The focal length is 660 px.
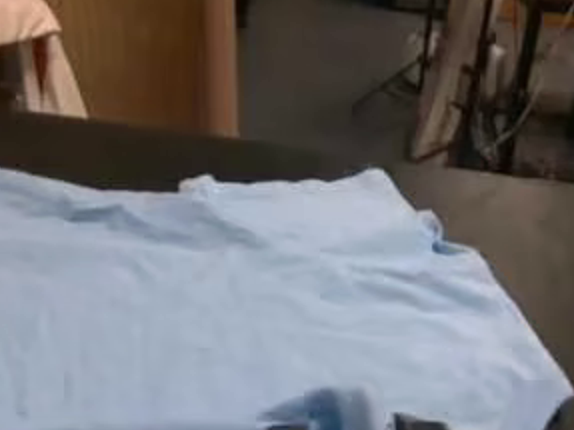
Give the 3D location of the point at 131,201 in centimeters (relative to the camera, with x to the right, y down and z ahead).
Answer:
(-10.4, -0.8, 45.1)

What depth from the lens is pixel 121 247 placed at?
41.5cm

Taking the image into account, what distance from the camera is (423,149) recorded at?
2589mm

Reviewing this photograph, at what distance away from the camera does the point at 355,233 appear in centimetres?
44.0

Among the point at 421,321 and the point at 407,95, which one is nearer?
the point at 421,321

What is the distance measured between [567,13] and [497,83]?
0.505 meters

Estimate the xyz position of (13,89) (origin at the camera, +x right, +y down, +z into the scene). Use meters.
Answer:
(-0.491, -0.223, 1.235)

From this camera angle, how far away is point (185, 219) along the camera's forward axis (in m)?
0.438

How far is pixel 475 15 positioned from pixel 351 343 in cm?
217.7

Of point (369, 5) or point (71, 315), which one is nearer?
point (71, 315)

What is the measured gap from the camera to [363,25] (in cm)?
514.2

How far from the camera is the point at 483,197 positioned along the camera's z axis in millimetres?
509

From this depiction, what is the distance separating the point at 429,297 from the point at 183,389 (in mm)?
150

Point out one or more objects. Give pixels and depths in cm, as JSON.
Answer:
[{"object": "shirt", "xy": [81, 321], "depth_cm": 34.6}]

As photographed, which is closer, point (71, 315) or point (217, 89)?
point (71, 315)

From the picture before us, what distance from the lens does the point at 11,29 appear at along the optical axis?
1.114 meters

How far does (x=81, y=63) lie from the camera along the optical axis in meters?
1.917

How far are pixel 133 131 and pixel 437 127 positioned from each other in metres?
2.067
